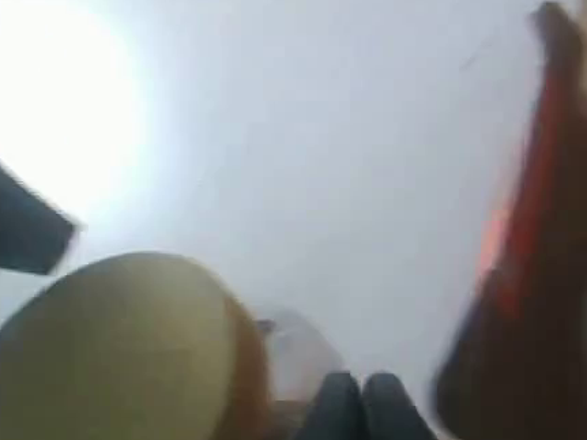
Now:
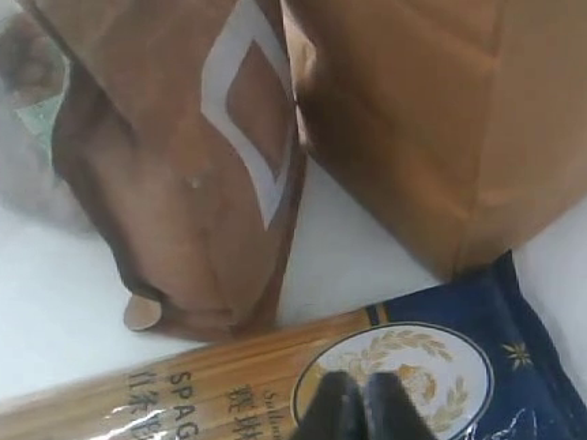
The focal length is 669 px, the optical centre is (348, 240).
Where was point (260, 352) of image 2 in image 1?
out of view
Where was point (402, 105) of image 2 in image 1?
out of view
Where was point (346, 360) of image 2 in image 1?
out of view
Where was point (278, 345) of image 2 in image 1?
out of view
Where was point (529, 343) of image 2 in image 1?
out of view
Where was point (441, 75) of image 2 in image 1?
out of view
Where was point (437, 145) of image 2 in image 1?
out of view
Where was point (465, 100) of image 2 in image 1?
out of view
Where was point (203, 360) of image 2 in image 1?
out of view
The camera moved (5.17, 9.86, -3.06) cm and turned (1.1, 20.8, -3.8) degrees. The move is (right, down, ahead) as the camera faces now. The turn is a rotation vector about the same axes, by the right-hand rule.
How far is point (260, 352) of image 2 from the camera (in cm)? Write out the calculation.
Match in image 1: out of view, so can't triangulate
Depth ≈ 26.2 cm
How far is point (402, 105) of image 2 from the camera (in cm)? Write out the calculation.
Match in image 1: out of view, so can't triangulate
Depth ≈ 23.7 cm
